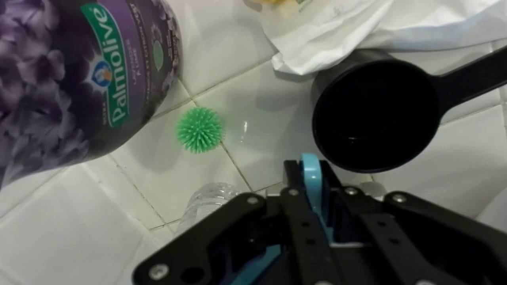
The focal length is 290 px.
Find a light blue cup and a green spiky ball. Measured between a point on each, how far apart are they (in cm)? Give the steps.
Light blue cup: pixel (313, 184), depth ≈ 15.1 cm
Green spiky ball: pixel (200, 130), depth ≈ 23.6 cm
Gap in the image plane ≈ 8.1 cm
Depth gap = 23.6 − 15.1 = 8.5 cm
Distance = √(gap in the image plane² + depth gap²) = √(8.1² + 8.5²) = 11.7 cm
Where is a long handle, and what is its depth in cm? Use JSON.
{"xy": [473, 79], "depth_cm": 16.5}
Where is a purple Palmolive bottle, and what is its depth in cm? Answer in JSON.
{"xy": [119, 71], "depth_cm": 15.0}
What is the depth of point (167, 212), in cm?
32.0
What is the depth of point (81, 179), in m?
0.291
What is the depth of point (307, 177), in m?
0.151
